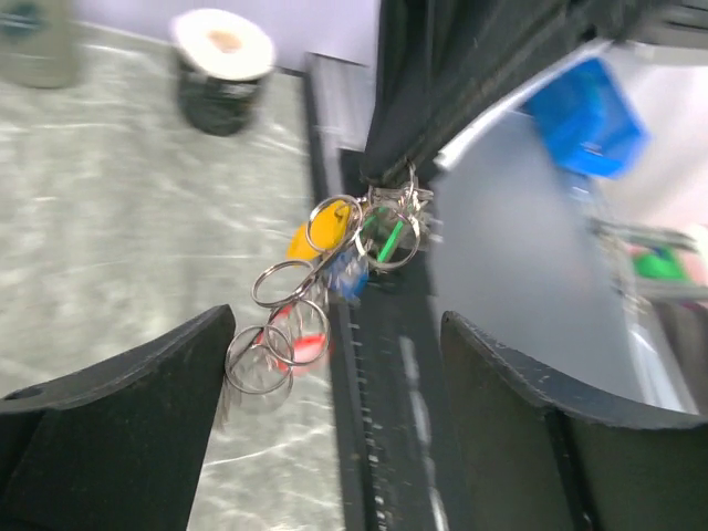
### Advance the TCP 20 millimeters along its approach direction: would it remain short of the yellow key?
Yes.

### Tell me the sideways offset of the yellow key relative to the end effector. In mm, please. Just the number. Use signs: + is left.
4

